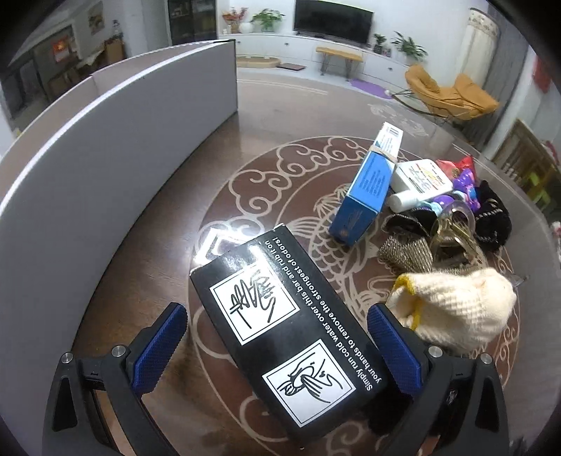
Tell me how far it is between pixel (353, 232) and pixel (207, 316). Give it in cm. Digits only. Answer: 10.3
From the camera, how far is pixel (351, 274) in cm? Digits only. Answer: 13.5
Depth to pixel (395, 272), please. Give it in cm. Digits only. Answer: 13.7
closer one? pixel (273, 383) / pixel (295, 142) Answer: pixel (273, 383)
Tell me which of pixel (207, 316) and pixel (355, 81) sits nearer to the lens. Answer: pixel (207, 316)
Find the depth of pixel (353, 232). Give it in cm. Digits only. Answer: 13.0
